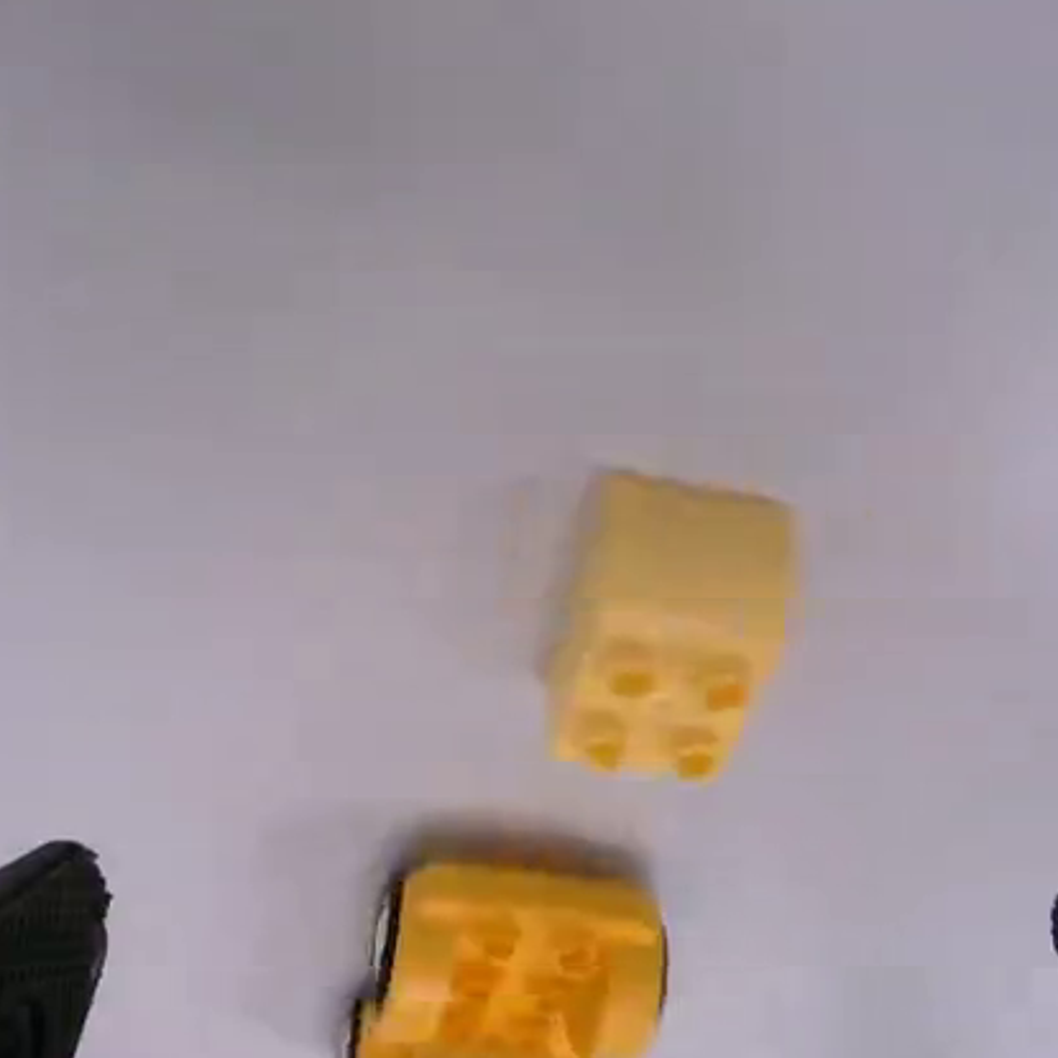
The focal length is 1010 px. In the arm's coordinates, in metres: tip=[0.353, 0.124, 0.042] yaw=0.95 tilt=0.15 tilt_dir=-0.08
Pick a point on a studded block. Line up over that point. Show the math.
Studded block: pixel (673, 622)
Going straight down, the gripper lands at: (550, 471)
Offset right in the picture ≈ 0.018 m
Offset up in the picture ≈ -0.018 m
Picture right, in the arm's axes = (cos(yaw), sin(yaw)) = (cos(0.95), sin(0.95)) = (0.582, 0.813)
Picture up, in the arm's axes = (-sin(yaw), cos(yaw)) = (-0.813, 0.582)
Move = offset right × picture right + offset up × picture up = 0.018 × (0.582, 0.813) + (-0.018) × (-0.813, 0.582) = (0.025, 0.004) m
Goal = tip + move = (0.353, 0.124) + (0.025, 0.004) = (0.378, 0.128) m
Length of the move = √(0.025² + 0.004²) = 0.025 m
Lined up before the move (within 0.02 m)? 0.025 ≥ 0.02, so no
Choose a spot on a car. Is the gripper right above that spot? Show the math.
Car: pixel (517, 964)
Going straight down, the gripper lands at: (550, 471)
Offset right in the picture ≈ -0.010 m
Offset up in the picture ≈ -0.101 m
Picture right, in the arm's axes = (cos(yaw), sin(yaw)) = (cos(0.95), sin(0.95)) = (0.582, 0.813)
Picture up, in the arm's axes = (-sin(yaw), cos(yaw)) = (-0.813, 0.582)
Move = offset right × picture right + offset up × picture up = -0.010 × (0.582, 0.813) + (-0.101) × (-0.813, 0.582) = (0.076, -0.067) m
Goal = tip + move = (0.353, 0.124) + (0.076, -0.067) = (0.429, 0.057) m
Length of the move = √(0.076² + (-0.067)²) = 0.101 m
Lined up (within 0.02 m)? 0.101 ≥ 0.02, so no
